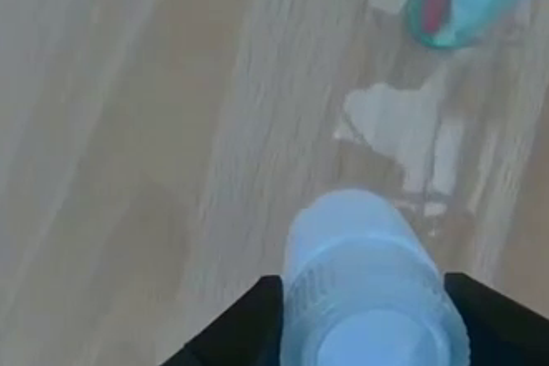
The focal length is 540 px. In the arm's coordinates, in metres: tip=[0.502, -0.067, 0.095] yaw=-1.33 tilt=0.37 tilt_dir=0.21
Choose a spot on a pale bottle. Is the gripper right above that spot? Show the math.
Pale bottle: at (370, 332)
Where the gripper would land: (367, 301)
Offset right in the picture ≈ -0.002 m
Offset up in the picture ≈ 0.000 m
Picture right, in the arm's axes = (cos(yaw), sin(yaw)) = (cos(-1.33), sin(-1.33)) = (0.238, -0.971)
Picture up, in the arm's axes = (-sin(yaw), cos(yaw)) = (0.971, 0.238)
Move = offset right × picture right + offset up × picture up = -0.002 × (0.238, -0.971) + 0.000 × (0.971, 0.238) = (0.000, 0.002) m
Goal = tip + move = (0.502, -0.067) + (0.000, 0.002) = (0.502, -0.065) m
Length of the move = √(0.000² + 0.002²) = 0.002 m
Lined up (within 0.02 m)? 0.002 < 0.02, so yes
